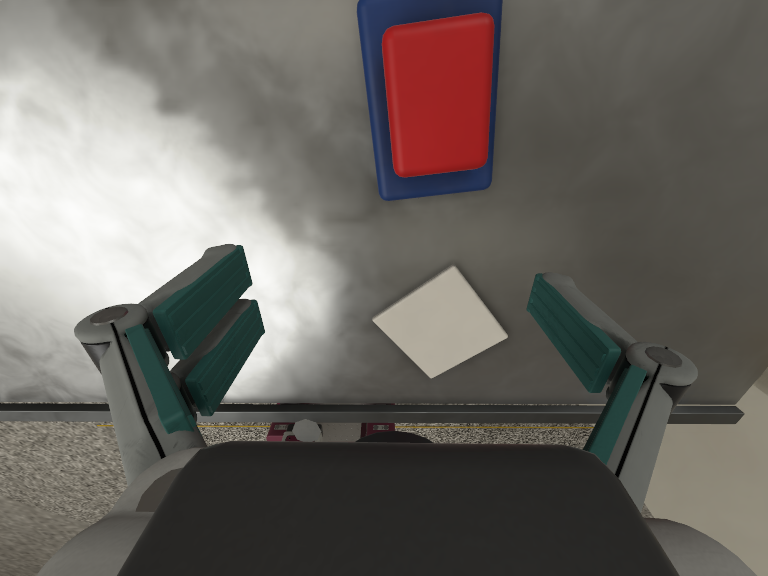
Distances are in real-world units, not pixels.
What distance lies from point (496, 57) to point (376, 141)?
10.2cm

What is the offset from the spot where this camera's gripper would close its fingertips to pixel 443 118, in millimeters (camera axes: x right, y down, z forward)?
(37, -116, 73)

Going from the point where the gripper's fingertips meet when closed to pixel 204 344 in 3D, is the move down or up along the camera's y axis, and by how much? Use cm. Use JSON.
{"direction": "down", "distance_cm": 1.9}

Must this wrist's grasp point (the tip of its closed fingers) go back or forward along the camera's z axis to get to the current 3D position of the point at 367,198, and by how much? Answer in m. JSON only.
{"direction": "forward", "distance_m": 0.173}

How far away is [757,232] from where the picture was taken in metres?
0.323

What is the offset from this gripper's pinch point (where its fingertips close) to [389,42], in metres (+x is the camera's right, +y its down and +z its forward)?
(0.000, -0.152, 0.053)

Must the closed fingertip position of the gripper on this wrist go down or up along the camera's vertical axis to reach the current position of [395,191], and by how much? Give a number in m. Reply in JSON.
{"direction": "up", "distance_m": 0.085}

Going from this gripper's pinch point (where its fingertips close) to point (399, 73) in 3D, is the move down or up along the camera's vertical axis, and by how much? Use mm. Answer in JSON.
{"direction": "up", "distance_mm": 138}

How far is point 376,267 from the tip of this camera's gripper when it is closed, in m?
0.214

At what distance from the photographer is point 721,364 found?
16.43 inches

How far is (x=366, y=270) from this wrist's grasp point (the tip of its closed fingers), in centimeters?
21.6

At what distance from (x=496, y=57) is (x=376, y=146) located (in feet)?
0.343

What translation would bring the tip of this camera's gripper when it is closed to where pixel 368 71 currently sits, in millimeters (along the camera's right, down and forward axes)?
(-15, -160, 89)

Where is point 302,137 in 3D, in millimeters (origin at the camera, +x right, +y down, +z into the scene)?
(-75, -138, 279)

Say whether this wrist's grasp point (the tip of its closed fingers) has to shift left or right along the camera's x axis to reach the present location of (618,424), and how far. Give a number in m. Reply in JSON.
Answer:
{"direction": "right", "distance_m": 0.047}

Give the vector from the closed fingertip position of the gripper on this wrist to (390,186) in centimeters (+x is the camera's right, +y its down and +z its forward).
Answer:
(0.2, -8.9, 12.9)

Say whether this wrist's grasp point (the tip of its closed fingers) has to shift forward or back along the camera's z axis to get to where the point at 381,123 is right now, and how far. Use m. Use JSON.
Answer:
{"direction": "forward", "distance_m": 0.105}

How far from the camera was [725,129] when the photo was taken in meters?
0.274

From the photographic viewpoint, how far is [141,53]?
24.8 cm

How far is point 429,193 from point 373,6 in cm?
13.1
